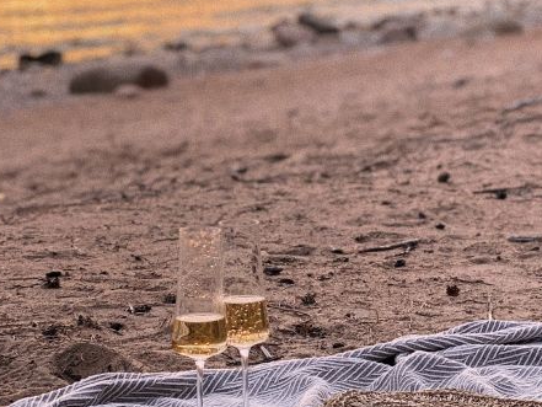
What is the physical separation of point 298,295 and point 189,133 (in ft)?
28.2

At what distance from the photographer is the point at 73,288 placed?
23.7 ft

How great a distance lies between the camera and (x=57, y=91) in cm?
2456

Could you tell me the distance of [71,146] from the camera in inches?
612

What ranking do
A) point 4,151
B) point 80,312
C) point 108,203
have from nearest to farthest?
point 80,312 → point 108,203 → point 4,151

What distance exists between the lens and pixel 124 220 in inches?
354

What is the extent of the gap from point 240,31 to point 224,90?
1664cm

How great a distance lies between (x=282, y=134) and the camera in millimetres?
13624

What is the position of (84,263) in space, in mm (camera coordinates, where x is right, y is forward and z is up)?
(-1131, 7778, -366)

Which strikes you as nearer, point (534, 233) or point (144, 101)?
point (534, 233)

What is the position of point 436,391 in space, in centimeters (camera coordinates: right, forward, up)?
(63, 482, -72)

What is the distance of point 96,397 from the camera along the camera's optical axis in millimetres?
5280

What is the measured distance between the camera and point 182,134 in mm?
15235

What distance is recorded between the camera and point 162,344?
623cm

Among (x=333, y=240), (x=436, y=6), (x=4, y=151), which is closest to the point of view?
(x=333, y=240)

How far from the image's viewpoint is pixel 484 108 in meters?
12.9

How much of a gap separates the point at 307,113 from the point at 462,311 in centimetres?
950

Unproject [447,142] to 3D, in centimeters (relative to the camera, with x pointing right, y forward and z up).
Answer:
(157, 1119, 55)

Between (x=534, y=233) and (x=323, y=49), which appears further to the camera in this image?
(x=323, y=49)

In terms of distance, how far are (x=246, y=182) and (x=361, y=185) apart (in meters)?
1.06

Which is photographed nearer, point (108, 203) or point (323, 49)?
point (108, 203)

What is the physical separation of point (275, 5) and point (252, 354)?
142ft

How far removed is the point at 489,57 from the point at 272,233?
14354mm
